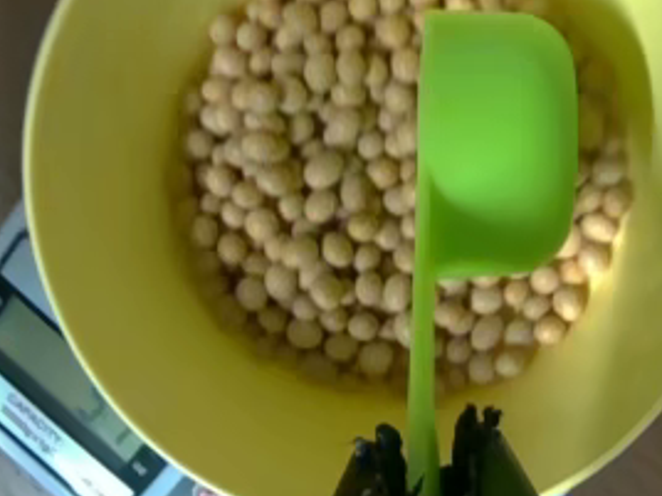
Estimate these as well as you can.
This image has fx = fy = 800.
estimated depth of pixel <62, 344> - 9 in
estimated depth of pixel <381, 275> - 7 in
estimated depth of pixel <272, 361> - 7 in
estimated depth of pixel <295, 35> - 6 in
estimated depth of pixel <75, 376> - 9 in
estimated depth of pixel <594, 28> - 6 in
